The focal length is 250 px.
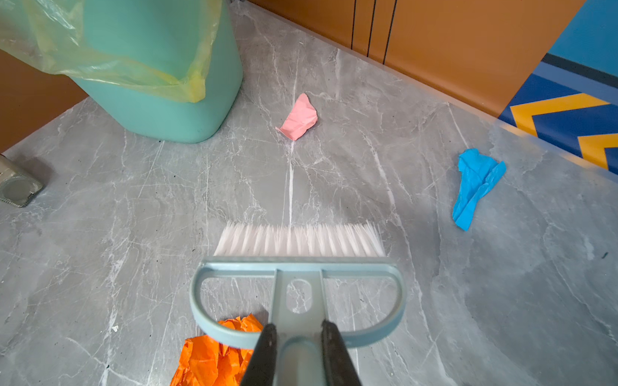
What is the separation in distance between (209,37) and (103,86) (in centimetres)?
14.2

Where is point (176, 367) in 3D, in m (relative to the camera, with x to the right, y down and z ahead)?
(-0.135, 0.166, 0.251)

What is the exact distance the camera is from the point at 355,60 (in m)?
0.445

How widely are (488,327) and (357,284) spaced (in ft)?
0.420

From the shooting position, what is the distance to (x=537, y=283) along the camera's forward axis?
0.265 meters

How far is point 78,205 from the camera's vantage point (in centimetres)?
34.9

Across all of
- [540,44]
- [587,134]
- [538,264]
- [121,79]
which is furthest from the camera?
[587,134]

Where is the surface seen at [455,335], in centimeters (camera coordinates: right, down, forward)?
(14.1, 12.9, 24.9)

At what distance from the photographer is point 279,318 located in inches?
3.55

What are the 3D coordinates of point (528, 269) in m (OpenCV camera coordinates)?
(0.229, 0.075, 0.272)

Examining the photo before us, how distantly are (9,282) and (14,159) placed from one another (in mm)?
219

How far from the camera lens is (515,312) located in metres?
0.255

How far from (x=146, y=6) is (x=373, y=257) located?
0.242 meters

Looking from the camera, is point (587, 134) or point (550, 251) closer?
point (550, 251)

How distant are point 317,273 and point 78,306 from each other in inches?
13.23

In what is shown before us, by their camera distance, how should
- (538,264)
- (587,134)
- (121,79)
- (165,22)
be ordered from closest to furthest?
(165,22)
(121,79)
(538,264)
(587,134)

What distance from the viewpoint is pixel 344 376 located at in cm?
6.2

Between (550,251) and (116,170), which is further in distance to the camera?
(116,170)

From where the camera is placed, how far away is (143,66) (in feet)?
0.772

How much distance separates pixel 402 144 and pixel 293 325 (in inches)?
12.61

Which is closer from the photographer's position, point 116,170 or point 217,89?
point 217,89

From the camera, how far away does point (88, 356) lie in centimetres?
26.1

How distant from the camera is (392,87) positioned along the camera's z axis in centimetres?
40.8
